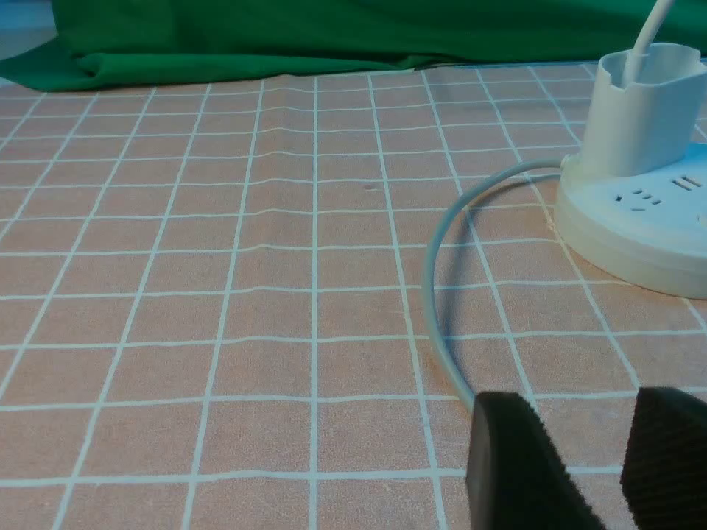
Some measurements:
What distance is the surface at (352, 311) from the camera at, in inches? 13.9
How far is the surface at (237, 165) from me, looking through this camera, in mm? 485
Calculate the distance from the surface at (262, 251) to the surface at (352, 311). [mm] 79
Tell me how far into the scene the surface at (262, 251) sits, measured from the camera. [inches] 15.8
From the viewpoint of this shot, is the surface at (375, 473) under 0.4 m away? Yes
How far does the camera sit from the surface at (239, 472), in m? 0.274
